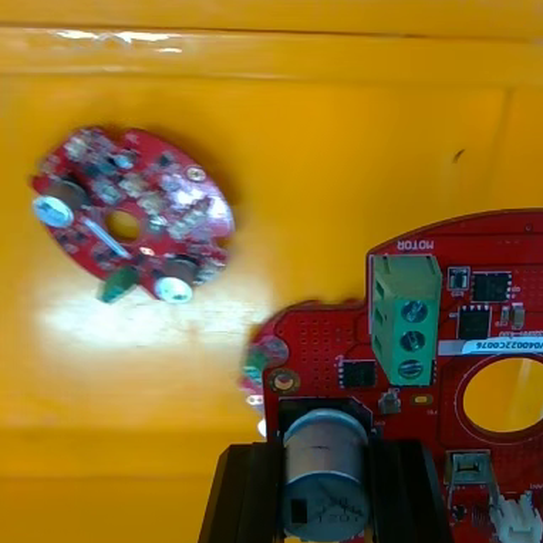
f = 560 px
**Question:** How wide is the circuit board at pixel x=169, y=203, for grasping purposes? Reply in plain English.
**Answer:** Around 89 mm across.

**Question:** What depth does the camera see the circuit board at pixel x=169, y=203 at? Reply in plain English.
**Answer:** The circuit board at pixel x=169, y=203 sits about 253 mm away.

